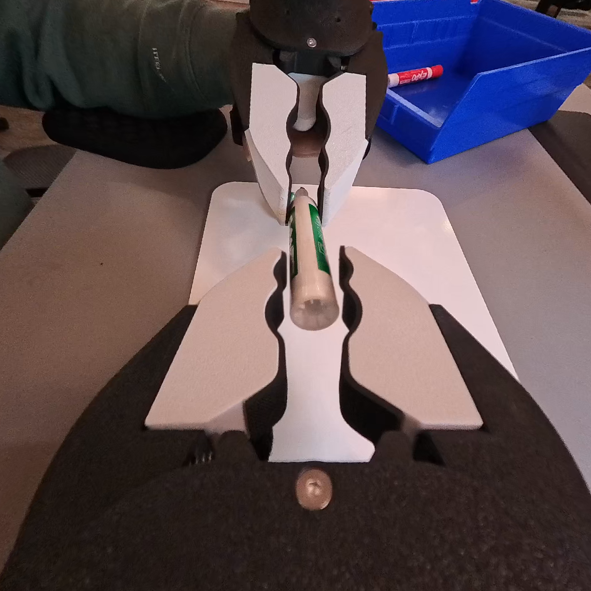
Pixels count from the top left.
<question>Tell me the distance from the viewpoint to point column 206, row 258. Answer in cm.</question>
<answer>Maybe 25.5 cm.</answer>
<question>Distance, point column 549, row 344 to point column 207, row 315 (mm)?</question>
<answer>I'd say 256 mm.</answer>
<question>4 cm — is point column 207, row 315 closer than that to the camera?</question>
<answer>no</answer>
